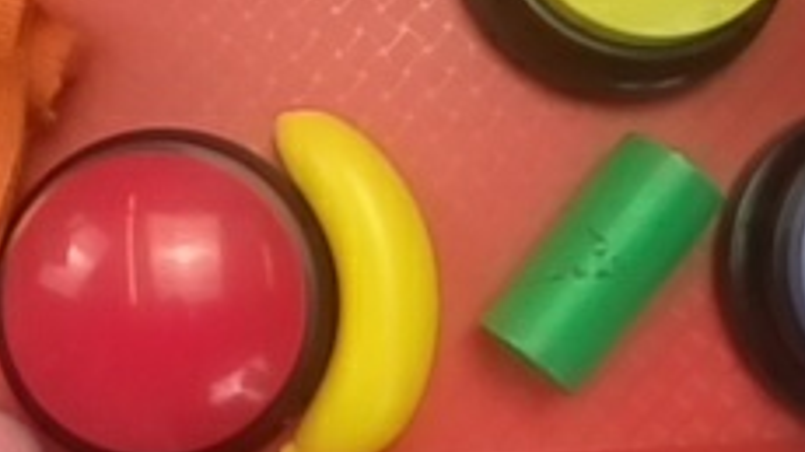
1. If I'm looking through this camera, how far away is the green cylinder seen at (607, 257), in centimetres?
It's about 27.2 centimetres away.
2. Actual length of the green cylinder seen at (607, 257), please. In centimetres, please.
around 6.2 centimetres
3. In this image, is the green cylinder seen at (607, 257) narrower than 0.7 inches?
Nope
